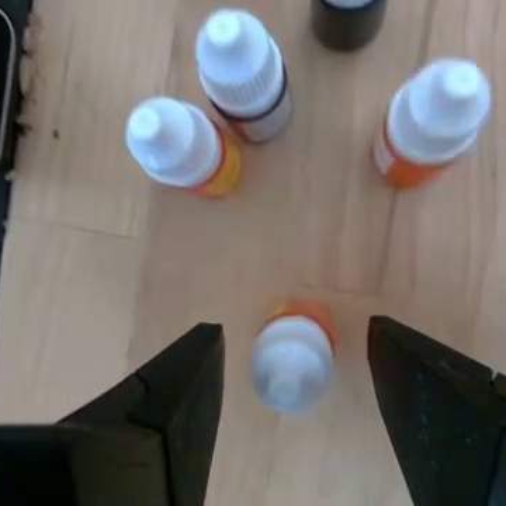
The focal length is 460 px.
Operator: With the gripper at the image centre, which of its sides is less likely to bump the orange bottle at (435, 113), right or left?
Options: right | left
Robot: left
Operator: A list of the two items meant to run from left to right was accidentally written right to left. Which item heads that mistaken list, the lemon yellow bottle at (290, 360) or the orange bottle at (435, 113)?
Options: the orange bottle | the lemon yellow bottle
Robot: the orange bottle
